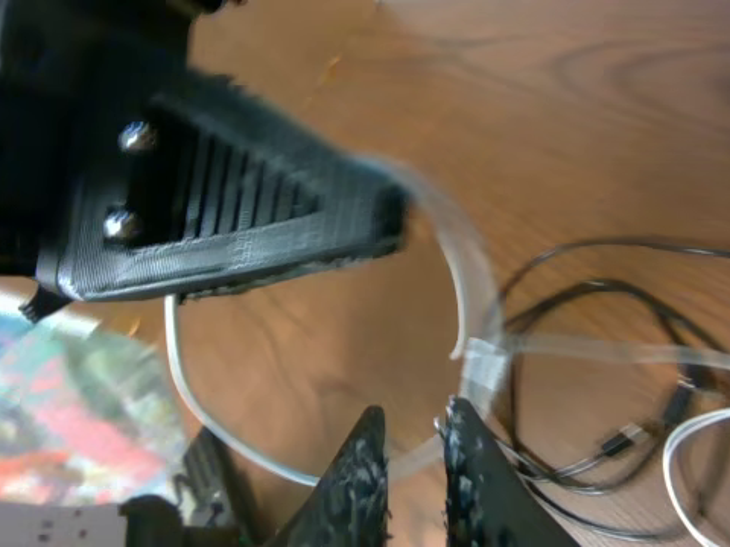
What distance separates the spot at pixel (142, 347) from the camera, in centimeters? 104 cm
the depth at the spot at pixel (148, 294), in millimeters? 123 mm
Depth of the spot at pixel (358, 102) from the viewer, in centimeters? 83 cm
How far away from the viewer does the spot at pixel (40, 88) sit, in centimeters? 12 cm
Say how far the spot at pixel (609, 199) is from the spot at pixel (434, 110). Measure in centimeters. 32 cm
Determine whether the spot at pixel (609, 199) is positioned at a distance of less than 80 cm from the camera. yep
